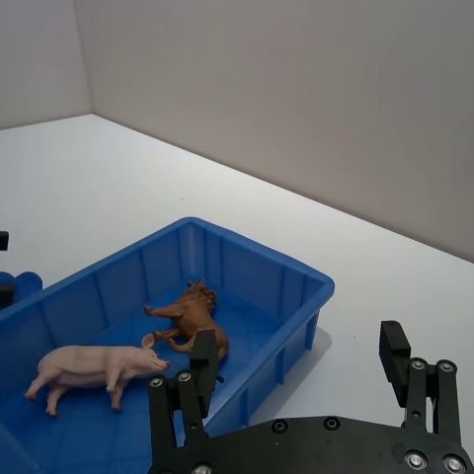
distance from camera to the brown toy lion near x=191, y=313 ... 35.0 cm.
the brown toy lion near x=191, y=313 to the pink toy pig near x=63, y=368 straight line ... 10.6 cm.
